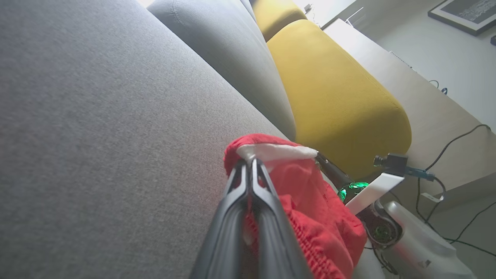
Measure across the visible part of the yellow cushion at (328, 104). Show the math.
Real span ≈ 38.9 cm
Edges: (296, 139), (363, 68)
Apparent span = √((363 - 296)² + (139 - 68)²) = 98 px
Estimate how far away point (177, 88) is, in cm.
18.7
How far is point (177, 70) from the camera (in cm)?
20.6
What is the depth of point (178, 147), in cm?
14.7
